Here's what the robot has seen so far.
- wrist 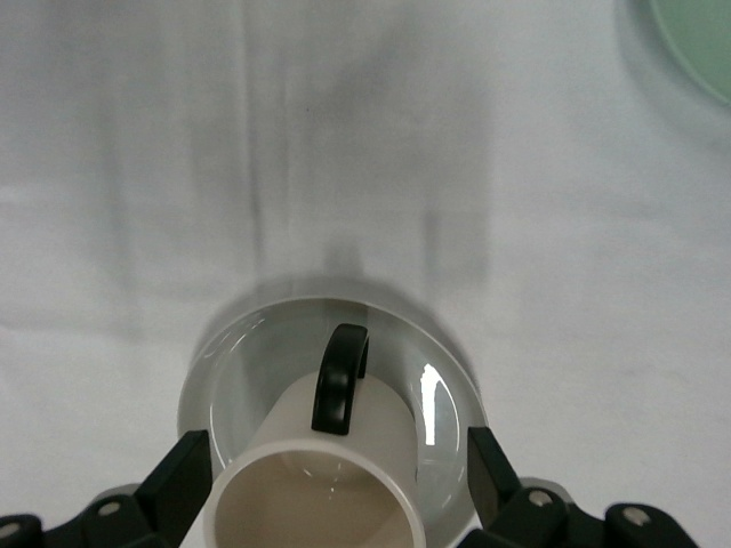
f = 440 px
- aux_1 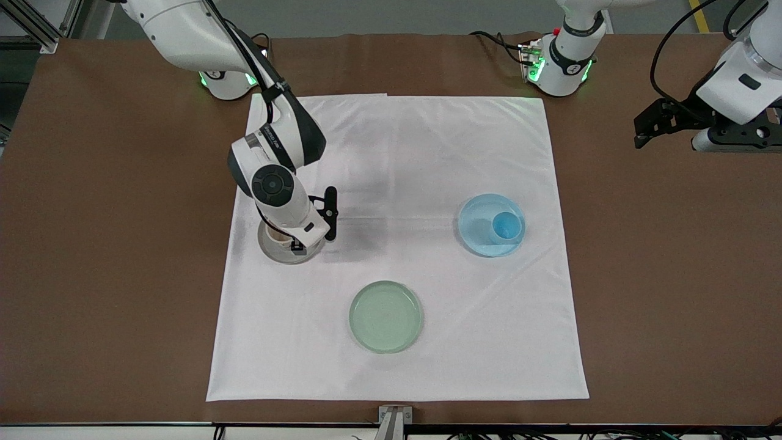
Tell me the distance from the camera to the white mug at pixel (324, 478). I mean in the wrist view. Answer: approx. 10.3 in
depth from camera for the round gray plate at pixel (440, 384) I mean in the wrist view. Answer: approx. 9.9 in
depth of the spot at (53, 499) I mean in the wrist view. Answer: approx. 12.2 in
